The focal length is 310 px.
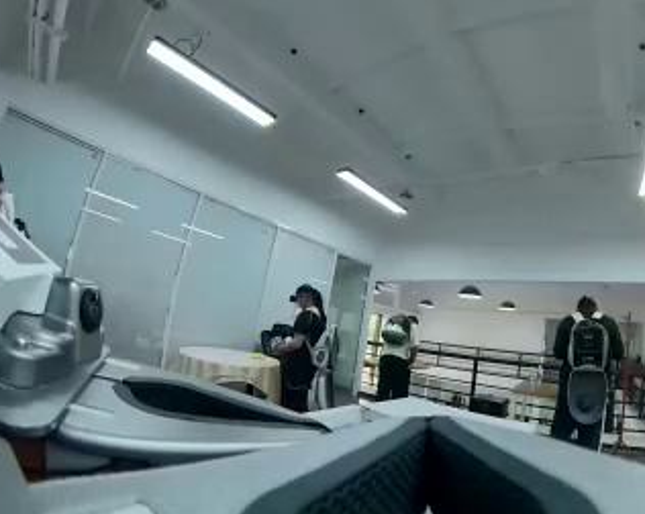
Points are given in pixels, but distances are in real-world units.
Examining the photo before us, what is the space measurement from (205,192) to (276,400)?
2.324m

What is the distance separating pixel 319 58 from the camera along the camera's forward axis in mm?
2873

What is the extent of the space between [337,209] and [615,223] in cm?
405.0

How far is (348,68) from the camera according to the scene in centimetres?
290.5

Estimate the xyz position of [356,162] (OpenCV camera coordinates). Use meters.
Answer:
(0.449, -1.393, 4.459)

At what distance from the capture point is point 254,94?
3516mm

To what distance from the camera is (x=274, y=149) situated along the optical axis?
4.134 meters

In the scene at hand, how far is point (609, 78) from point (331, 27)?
2.571m

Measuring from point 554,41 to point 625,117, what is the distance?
3.938ft

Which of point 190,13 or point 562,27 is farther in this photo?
point 190,13

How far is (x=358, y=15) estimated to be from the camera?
2295mm

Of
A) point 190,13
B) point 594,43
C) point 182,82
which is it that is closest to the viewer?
point 594,43

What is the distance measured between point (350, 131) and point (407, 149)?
84.3 centimetres

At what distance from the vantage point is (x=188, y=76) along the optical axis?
230.8 centimetres

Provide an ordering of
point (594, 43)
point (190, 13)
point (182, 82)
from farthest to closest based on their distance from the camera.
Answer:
point (182, 82), point (190, 13), point (594, 43)

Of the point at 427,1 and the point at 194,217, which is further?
the point at 194,217

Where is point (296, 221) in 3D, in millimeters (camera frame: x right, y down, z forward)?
(-358, -489, 4380)

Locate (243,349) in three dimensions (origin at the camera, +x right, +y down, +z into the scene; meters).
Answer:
(-0.972, 1.096, 3.776)

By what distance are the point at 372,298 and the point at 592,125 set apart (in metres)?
4.151

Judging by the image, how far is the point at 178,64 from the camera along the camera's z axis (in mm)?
2199

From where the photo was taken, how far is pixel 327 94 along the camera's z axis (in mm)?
3325

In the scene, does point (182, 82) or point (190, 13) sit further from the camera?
point (182, 82)

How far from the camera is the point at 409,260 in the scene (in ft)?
16.575
